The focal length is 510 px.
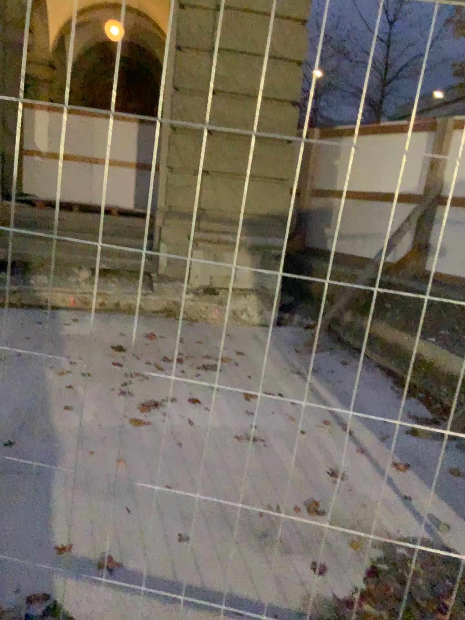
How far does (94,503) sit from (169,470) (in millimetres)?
506

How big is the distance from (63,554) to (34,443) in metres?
1.08

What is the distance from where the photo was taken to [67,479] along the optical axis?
9.09 ft

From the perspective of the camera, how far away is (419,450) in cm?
373

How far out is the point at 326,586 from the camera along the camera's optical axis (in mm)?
2207

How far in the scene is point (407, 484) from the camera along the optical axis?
10.5 ft

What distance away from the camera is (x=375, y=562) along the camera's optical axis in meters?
2.41

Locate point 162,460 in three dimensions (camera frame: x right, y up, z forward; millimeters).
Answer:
(-414, -937, 3059)

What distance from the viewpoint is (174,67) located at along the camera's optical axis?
3.64ft

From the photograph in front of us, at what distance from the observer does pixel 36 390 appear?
395 centimetres

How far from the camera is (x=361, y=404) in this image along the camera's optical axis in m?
4.82

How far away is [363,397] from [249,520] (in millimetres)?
2628

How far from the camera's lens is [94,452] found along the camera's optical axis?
10.1ft

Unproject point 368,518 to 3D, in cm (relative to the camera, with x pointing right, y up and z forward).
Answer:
(74, -116, 276)

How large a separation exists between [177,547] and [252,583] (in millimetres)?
381

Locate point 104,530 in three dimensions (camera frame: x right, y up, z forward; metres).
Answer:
(-0.59, -1.06, 2.39)
